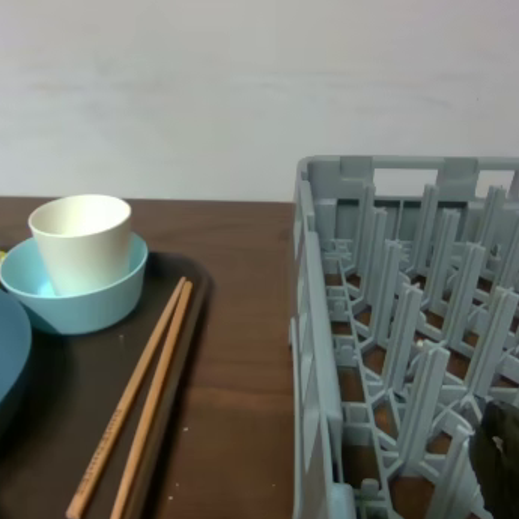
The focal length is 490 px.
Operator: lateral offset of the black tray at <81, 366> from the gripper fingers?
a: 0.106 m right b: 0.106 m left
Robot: b
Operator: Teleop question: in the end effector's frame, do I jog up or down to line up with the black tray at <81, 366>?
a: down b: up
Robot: a
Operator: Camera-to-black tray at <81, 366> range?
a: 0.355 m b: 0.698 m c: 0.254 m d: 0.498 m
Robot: a
